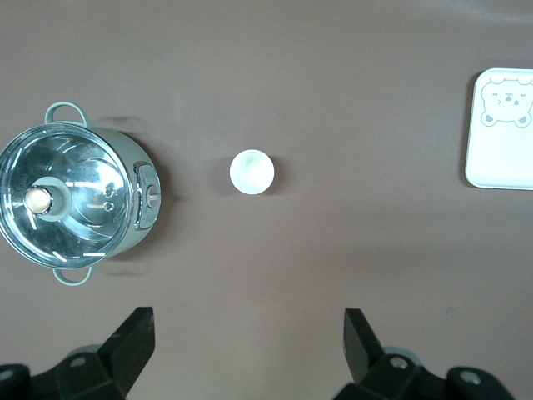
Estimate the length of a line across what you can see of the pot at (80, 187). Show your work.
Physical size: about 25.2 cm
Edge pixels: (16, 136), (128, 248)
Size in the image = sqrt((128 - 16)^2 + (248 - 136)^2) = 158 px
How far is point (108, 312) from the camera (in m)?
0.69
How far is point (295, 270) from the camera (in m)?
0.66
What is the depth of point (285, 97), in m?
0.62
